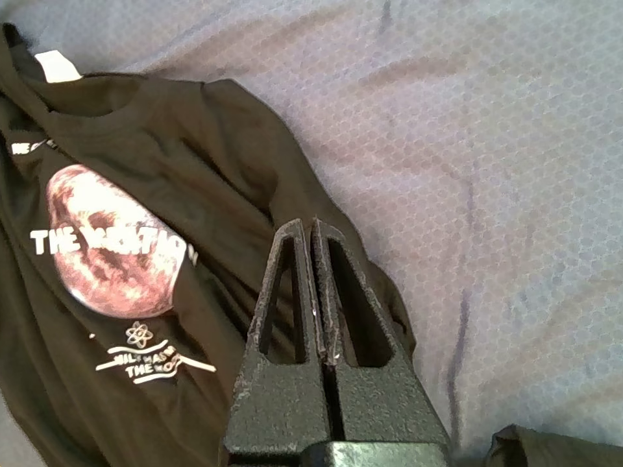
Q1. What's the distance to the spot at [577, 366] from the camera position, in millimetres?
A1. 273

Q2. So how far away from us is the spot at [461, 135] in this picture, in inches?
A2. 11.3

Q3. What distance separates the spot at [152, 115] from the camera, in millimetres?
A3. 302

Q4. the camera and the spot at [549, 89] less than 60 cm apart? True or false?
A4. true

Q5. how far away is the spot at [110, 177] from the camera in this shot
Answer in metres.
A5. 0.304

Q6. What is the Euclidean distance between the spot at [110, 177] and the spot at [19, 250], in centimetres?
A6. 11.1

